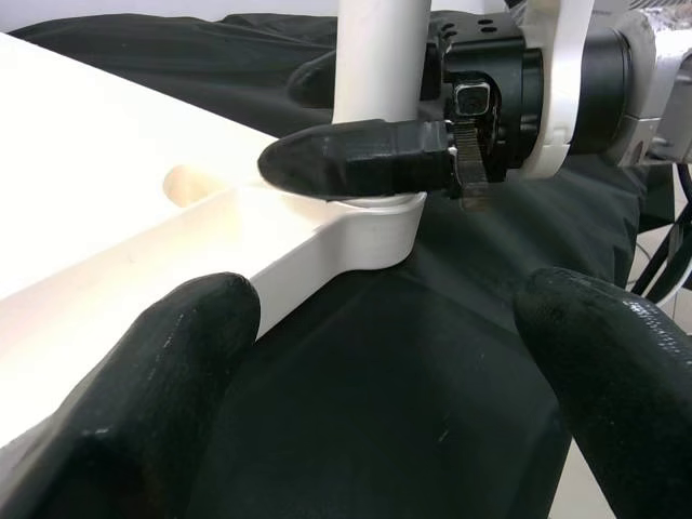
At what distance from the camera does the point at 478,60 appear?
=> That's 14.2 centimetres.
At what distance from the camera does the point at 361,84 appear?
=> Looks like 16.5 centimetres.
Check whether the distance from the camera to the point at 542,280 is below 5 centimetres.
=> nope
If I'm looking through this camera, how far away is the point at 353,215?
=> Roughly 22.0 centimetres.
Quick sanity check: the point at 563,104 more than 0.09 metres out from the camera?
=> yep
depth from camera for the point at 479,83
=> The point at 479,83 sits about 14.3 centimetres away.
